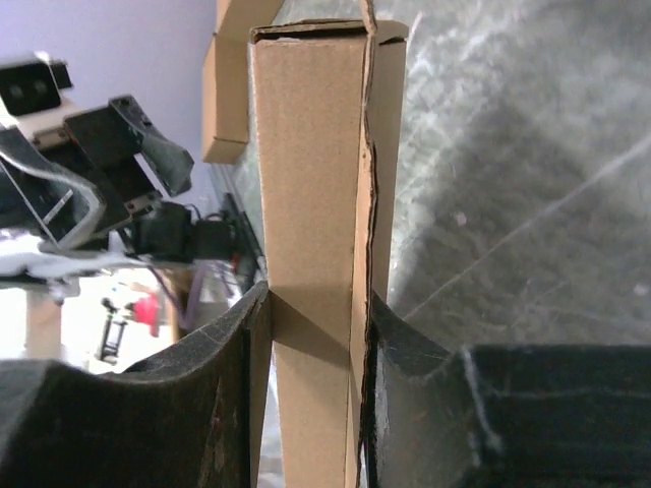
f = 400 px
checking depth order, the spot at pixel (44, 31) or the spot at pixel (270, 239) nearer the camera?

spot at pixel (270, 239)

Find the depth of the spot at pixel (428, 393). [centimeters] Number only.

4.6

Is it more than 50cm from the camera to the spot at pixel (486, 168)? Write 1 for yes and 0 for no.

0

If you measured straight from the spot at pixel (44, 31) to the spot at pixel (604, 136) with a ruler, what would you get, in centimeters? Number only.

77.9

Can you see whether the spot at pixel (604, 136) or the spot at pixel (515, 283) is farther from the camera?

spot at pixel (515, 283)

